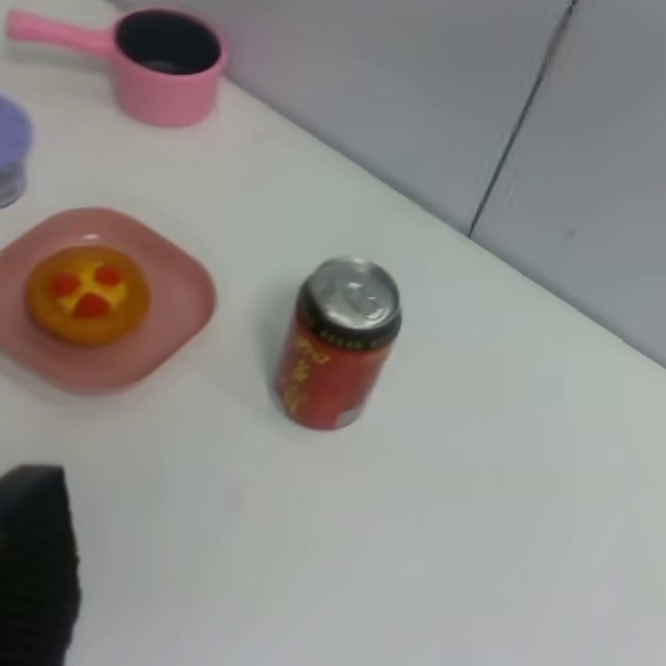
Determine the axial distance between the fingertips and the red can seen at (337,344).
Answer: 0.403 metres from the fingertips.
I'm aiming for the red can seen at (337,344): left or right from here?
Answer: Left, judging by the image.
